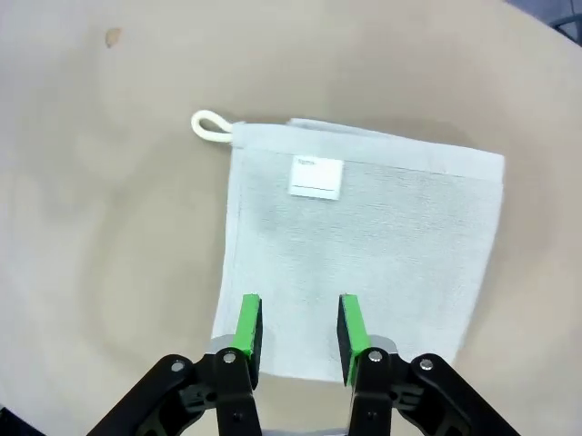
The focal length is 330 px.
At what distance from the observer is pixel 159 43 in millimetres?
213

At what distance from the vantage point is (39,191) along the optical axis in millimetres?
242

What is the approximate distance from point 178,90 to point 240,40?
58 mm

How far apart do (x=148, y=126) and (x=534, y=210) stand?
310 millimetres

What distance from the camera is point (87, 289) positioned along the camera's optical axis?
0.838ft

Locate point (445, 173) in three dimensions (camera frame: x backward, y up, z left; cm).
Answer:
(-19.9, 3.3, -10.0)

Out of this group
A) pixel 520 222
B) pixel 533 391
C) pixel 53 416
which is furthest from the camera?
pixel 53 416

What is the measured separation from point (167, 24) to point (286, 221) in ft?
0.587

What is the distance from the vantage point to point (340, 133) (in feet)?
0.701

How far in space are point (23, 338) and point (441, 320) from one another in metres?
0.436

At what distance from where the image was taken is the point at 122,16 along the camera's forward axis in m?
0.210

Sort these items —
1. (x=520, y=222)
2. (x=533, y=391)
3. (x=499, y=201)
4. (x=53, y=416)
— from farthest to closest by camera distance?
(x=53, y=416)
(x=533, y=391)
(x=520, y=222)
(x=499, y=201)

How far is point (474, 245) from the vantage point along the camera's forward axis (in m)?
0.204

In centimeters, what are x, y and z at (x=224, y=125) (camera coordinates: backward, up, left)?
(-21.6, 6.8, 4.6)

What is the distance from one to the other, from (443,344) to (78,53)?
1.267 feet

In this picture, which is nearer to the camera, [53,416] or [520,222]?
[520,222]

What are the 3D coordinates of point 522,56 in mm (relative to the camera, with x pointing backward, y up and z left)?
(-195, 136, -187)

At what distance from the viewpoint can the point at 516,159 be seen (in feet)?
0.691

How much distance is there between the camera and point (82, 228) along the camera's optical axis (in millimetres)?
245

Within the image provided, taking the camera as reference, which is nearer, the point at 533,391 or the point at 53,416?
the point at 533,391

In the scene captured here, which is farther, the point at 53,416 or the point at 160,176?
the point at 53,416

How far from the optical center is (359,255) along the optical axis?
0.216m

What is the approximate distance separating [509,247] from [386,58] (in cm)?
17.3
